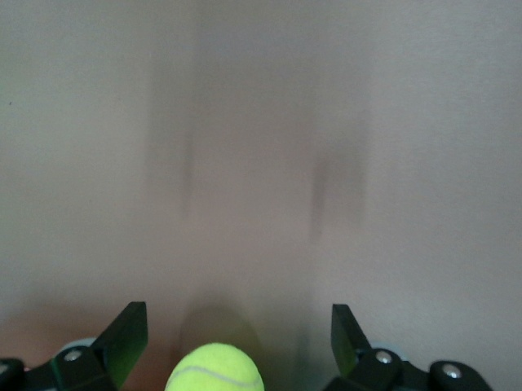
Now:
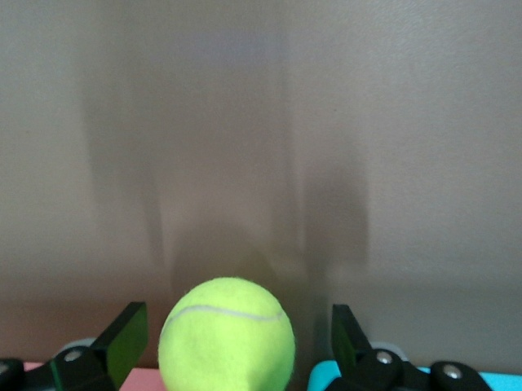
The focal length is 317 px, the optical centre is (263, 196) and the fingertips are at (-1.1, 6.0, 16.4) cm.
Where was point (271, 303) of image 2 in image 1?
[251, 372]
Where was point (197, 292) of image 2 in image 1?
[199, 355]
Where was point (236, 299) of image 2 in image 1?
[226, 366]
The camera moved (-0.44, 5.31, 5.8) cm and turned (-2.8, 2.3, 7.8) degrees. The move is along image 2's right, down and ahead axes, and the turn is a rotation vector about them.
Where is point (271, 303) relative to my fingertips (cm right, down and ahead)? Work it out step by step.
In image 1: (251, 372)
Lens distortion: small
Corrected for the turn = (251, 372) rotated by (2.8, -2.3, -7.8) degrees = (261, 353)
Disparity in y = 353 - 303 = 50 px
Pixels from centre = 353 - 196 = 157 px
Depth = (focal length * move down - pixels from centre * move ahead) / disparity = (317 * 5.31 - 157 * 5.8) / 50 = (1683.27 - 910.6) / 50 = 772.67 / 50 = 15.5 cm
Right of the camera = (x - centre x) * depth / focal length = (271 - 263) * 15.5 / 317 = 0.4 cm
Down from the camera = (y - centre y) * depth / focal length = (303 - 196) * 15.5 / 317 = 5.2 cm
Offset = (right, down, depth) - fingertips = (0.4, 5.2, 15.5) - (-1.1, 6.0, 16.4) = (1.5, -0.8, -0.9) cm
Between the fingers? yes
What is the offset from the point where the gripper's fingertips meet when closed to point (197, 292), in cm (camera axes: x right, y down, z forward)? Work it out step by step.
In image 1: (199, 355)
Lens distortion: small
Corrected for the turn = (199, 355) rotated by (2.8, -2.3, -7.8) degrees = (208, 345)
Disparity in y = 345 - 292 = 53 px
Pixels from centre = 345 - 196 = 149 px
Depth = (focal length * move down - pixels from centre * move ahead) / disparity = (317 * 5.31 - 149 * 5.8) / 53 = (1683.27 - 864.2) / 53 = 819.07 / 53 = 15.5 cm
Right of the camera = (x - centre x) * depth / focal length = (197 - 263) * 15.5 / 317 = -3.2 cm
Down from the camera = (y - centre y) * depth / focal length = (292 - 196) * 15.5 / 317 = 4.7 cm
Offset = (right, down, depth) - fingertips = (-3.2, 4.7, 15.5) - (-1.1, 6.0, 16.4) = (-2.1, -1.3, -0.9) cm
Between the fingers? maybe
